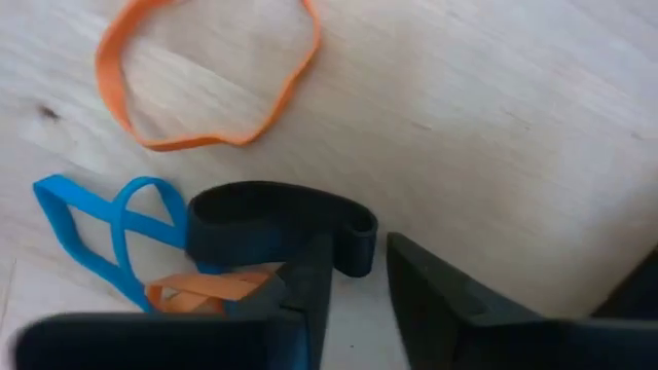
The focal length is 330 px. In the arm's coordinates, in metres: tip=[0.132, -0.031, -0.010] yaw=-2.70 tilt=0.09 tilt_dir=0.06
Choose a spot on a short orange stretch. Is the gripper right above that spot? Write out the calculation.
Short orange stretch: at (160, 144)
Spot straight below the gripper: (363, 243)
Gap right in the picture ≈ -0.061 m
Gap up in the picture ≈ 0.032 m
Picture right, in the arm's axes = (cos(yaw), sin(yaw)) = (cos(-2.70), sin(-2.70)) = (-0.904, -0.427)
Picture up, in the arm's axes = (-sin(yaw), cos(yaw)) = (0.427, -0.904)
Move = gap right × picture right + gap up × picture up = -0.061 × (-0.904, -0.427) + 0.032 × (0.427, -0.904) = (0.069, -0.003) m
New position = tip + move = (0.132, -0.031) + (0.069, -0.003) = (0.201, -0.034) m
Distance to move = √(0.069² + (-0.003)²) = 0.069 m
Lined up (within 0.02 m)? 0.069 ≥ 0.02, so no
